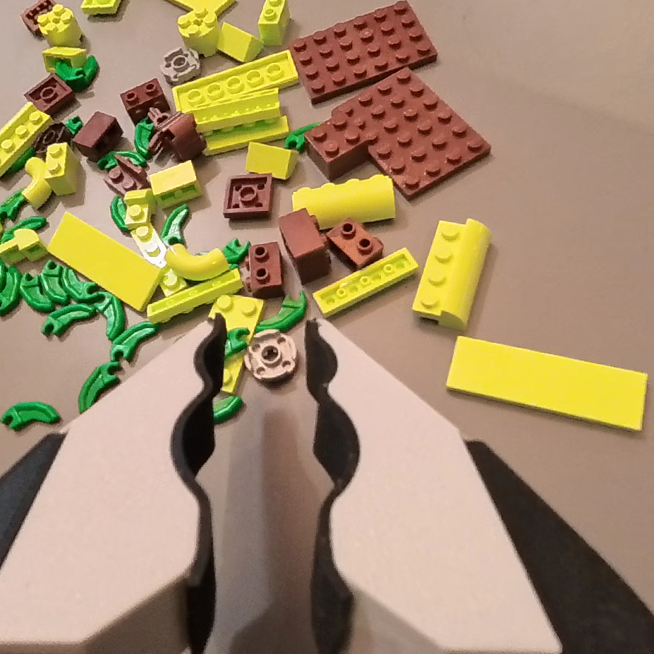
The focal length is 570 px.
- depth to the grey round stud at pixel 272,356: 7 inches
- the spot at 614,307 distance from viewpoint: 7 inches
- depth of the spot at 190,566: 3 inches
